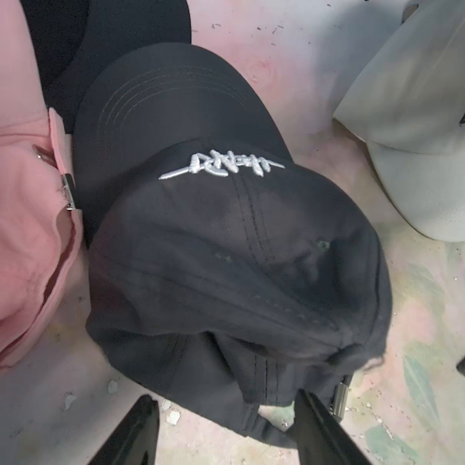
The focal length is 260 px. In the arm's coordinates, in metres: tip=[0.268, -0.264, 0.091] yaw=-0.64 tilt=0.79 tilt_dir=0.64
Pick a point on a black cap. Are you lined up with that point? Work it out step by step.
Black cap: at (184, 235)
Where the gripper would land, going straight down: (192, 368)
Offset right in the picture ≈ -0.016 m
Offset up in the picture ≈ 0.060 m
Picture right, in the arm's axes = (cos(yaw), sin(yaw)) = (cos(-0.64), sin(-0.64)) = (0.802, -0.597)
Picture up, in the arm's axes = (-sin(yaw), cos(yaw)) = (0.597, 0.802)
Move = offset right * picture right + offset up * picture up = -0.016 * (0.802, -0.597) + 0.060 * (0.597, 0.802) = (0.023, 0.058) m
Target = tip + move = (0.268, -0.264) + (0.023, 0.058) = (0.291, -0.206) m
Distance to move = sqrt(0.023^2 + 0.058^2) = 0.062 m
Lined up (within 0.02 m)? 0.062 >= 0.02, so no
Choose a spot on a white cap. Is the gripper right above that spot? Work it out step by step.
White cap: at (452, 70)
Where the gripper would land, going straight down: (192, 368)
Offset right in the picture ≈ 0.186 m
Offset up in the picture ≈ 0.203 m
Picture right, in the arm's axes = (cos(yaw), sin(yaw)) = (cos(-0.64), sin(-0.64)) = (0.802, -0.597)
Picture up, in the arm's axes = (-sin(yaw), cos(yaw)) = (0.597, 0.802)
Move = offset right * picture right + offset up * picture up = 0.186 * (0.802, -0.597) + 0.203 * (0.597, 0.802) = (0.270, 0.052) m
Target = tip + move = (0.268, -0.264) + (0.270, 0.052) = (0.538, -0.212) m
Distance to move = sqrt(0.270^2 + 0.052^2) = 0.275 m
Lined up (within 0.02 m)? 0.275 >= 0.02, so no
